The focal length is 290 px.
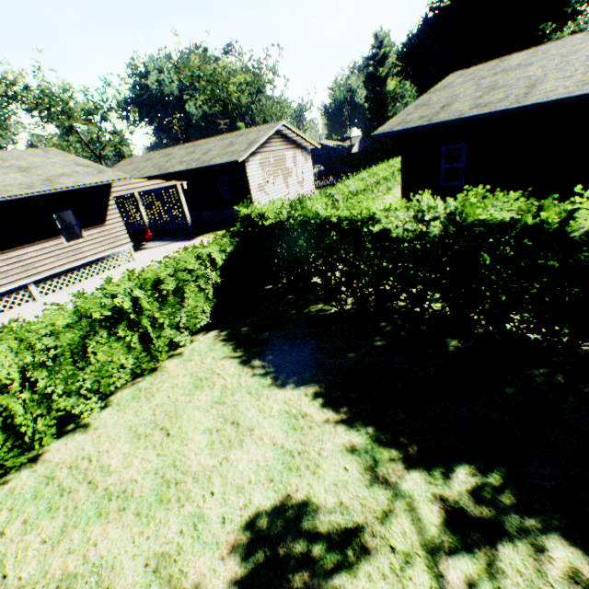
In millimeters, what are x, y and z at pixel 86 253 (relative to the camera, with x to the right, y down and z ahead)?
(-10565, -2085, 14992)

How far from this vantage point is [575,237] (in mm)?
3859

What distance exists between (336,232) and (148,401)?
5.52m

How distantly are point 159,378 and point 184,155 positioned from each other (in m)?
23.8

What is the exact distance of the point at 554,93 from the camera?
341 inches

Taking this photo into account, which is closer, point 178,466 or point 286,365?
point 178,466

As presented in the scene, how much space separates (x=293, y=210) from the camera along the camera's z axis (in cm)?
820

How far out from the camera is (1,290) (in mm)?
12281

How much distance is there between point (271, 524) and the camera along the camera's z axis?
3820 mm

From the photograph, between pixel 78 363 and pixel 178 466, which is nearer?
pixel 178 466

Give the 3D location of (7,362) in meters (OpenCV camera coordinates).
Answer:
(-4.65, 1.10, 4.78)

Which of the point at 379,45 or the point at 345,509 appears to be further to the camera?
the point at 379,45

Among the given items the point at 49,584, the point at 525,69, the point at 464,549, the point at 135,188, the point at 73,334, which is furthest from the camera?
the point at 135,188

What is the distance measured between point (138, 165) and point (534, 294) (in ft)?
110

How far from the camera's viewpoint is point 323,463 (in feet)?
14.6

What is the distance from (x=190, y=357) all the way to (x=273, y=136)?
21.1 meters

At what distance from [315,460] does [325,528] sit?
3.00 ft

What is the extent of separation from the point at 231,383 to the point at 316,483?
288 centimetres

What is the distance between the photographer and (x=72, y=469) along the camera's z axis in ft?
16.5

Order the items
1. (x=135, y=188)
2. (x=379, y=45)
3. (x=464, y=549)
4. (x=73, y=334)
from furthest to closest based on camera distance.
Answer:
(x=379, y=45) > (x=135, y=188) > (x=73, y=334) > (x=464, y=549)

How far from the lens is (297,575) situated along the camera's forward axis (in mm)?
3312

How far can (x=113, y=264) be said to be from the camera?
16234 mm

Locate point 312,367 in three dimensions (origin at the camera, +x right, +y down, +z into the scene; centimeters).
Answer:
(39, 160, 646)
